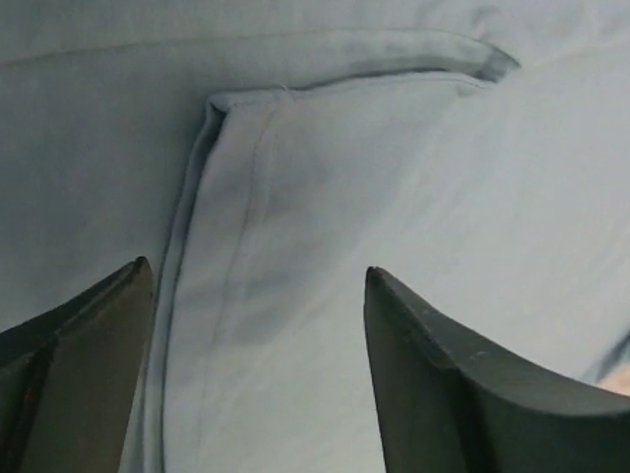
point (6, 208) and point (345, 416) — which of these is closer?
point (6, 208)

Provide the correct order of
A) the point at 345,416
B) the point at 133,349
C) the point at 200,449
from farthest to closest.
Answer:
1. the point at 345,416
2. the point at 200,449
3. the point at 133,349

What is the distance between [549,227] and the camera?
0.309 meters

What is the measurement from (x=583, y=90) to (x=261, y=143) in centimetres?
17.2

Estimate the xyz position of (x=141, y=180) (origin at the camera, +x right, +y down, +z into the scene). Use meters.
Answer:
(-0.050, -0.016, 0.156)

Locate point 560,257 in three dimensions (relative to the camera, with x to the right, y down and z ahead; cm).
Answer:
(14.3, 1.2, 33.4)

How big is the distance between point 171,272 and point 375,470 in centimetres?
22.0

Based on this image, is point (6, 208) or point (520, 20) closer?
point (6, 208)

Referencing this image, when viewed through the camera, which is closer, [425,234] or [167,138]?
[167,138]

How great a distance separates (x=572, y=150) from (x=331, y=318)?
0.491ft

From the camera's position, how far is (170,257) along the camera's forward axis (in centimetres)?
17.4

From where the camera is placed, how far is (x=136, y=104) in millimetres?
145

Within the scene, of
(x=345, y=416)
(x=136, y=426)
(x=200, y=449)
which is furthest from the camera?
(x=345, y=416)

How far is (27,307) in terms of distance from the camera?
15.5 cm

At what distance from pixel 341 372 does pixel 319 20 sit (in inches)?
6.41

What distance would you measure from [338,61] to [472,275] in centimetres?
15.3

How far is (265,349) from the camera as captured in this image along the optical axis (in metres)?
0.225

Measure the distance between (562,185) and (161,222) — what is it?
217 mm

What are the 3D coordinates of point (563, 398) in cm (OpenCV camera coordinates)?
(3.0, 1.9, 6.9)

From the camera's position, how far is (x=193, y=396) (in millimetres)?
212

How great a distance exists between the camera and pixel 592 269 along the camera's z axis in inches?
14.56

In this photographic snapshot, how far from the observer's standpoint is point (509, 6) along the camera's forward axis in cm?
20.7

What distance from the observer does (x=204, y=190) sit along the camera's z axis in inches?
6.65
